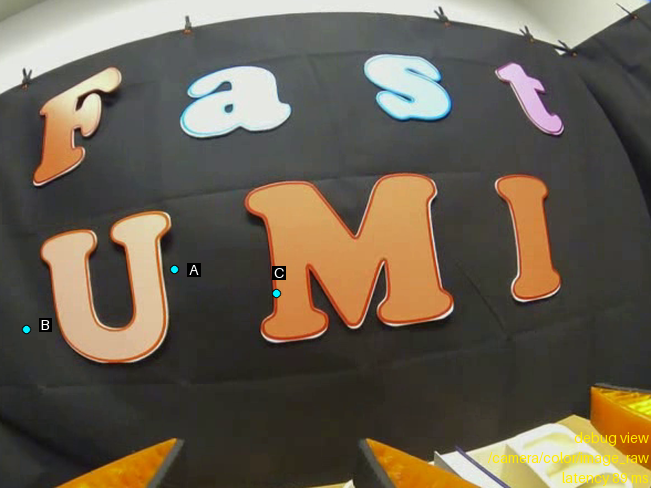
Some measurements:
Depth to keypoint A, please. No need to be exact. 570 mm
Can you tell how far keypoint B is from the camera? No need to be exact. 525 mm
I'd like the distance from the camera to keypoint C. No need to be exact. 570 mm
